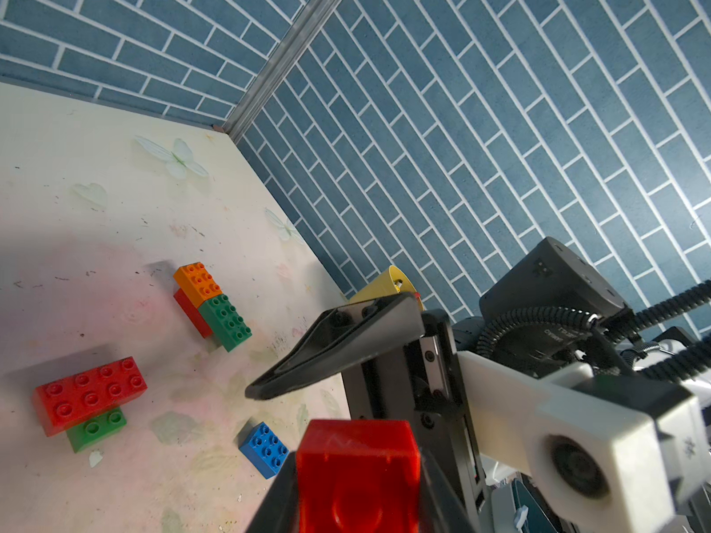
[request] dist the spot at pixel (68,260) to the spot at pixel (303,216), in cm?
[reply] 50.0 centimeters
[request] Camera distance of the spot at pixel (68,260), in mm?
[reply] 305 millimeters
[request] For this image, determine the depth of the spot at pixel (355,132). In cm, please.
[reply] 68.1 centimeters
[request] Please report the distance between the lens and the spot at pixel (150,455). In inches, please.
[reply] 10.4 inches
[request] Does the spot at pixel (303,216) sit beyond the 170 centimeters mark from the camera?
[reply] no
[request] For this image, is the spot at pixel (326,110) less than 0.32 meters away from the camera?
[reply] no
